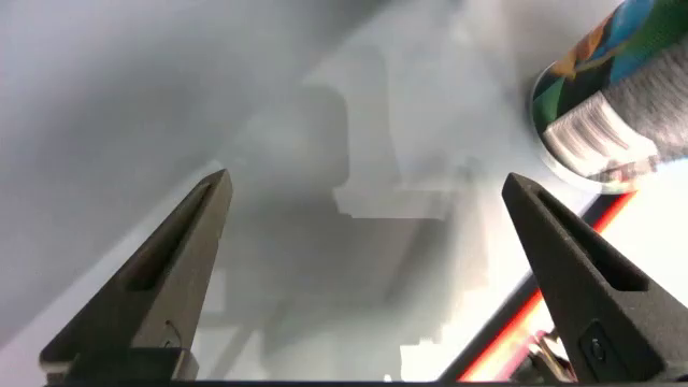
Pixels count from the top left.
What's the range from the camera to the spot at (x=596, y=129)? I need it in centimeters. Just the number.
13
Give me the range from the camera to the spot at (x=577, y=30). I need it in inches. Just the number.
7
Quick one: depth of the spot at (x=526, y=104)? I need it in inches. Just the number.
7
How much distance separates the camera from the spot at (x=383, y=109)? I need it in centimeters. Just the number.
17
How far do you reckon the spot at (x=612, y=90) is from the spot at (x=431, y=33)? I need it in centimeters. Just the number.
9
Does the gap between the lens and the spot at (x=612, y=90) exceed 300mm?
No.
